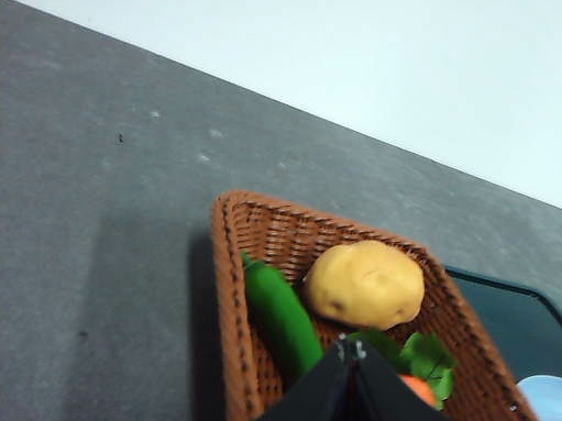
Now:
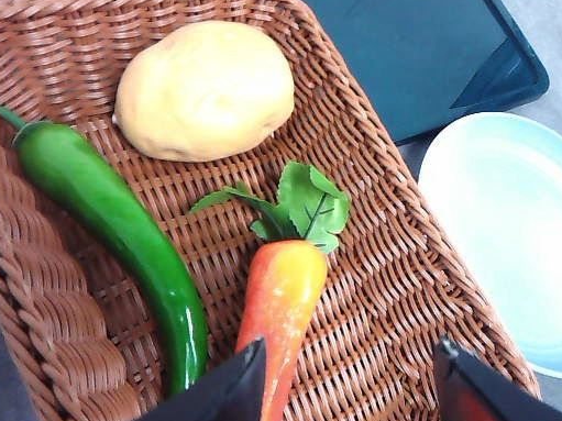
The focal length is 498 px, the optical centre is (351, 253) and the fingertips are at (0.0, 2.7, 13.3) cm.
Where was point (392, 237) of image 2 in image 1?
[489, 418]
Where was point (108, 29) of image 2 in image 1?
[316, 234]
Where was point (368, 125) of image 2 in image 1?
[475, 330]
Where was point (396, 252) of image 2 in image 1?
out of view
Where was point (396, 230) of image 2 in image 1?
[493, 410]
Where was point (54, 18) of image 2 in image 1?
[292, 217]
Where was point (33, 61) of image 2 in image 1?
[267, 237]
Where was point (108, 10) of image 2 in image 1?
[321, 224]
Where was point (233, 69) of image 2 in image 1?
[392, 265]
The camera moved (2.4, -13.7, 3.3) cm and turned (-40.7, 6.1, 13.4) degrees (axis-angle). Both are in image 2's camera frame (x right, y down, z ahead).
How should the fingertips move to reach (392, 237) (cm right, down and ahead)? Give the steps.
Same point in image 1: (489, 418)
Lens distortion: small
Corrected for the turn = (489, 418) rotated by (40.7, -6.1, -13.4) degrees = (428, 19)
Parallax in y = 19 - 237 = -218 px
Pixels from centre = 19 - 253 = -234 px
Depth = (focal length · move down - pixels from centre · move ahead) / parallax = (498 · (-13.7) - (-234) · 3.3) / (-218) = (-6822.6 - (-772.2)) / (-218) = -6050.4 / (-218) = 27.8 cm
Right of the camera = (x - centre x) · depth / focal length = (392 - 351) · 27.8 / 498 = 2.3 cm
Down from the camera = (y - centre y) · depth / focal length = (237 - 253) · 27.8 / 498 = -0.9 cm
Offset = (right, down, depth) - fingertips = (2.3, -0.9, 27.8) - (0.0, 2.7, 13.3) = (2.3, -3.6, 14.5) cm
Would the fingertips close on that exact spot? no
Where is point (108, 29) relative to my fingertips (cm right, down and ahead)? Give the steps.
Same point in image 1: (316, 234)
Lens distortion: small
Corrected for the turn = (316, 234) rotated by (40.7, -6.1, -13.4) degrees = (180, -187)
Parallax in y = -187 - 29 = -216 px
Pixels from centre = -187 - 253 = -440 px
Depth = (focal length · move down - pixels from centre · move ahead) / parallax = (498 · (-13.7) - (-440) · 3.3) / (-216) = (-6822.6 - (-1452)) / (-216) = -5370.6 / (-216) = 24.9 cm
Right of the camera = (x - centre x) · depth / focal length = (108 - 351) · 24.9 / 498 = -12.2 cm
Down from the camera = (y - centre y) · depth / focal length = (29 - 253) · 24.9 / 498 = -11.2 cm
Offset = (right, down, depth) - fingertips = (-12.2, -11.2, 24.9) - (0.0, 2.7, 13.3) = (-12.2, -13.9, 11.6) cm
Would the fingertips close on that exact spot? no
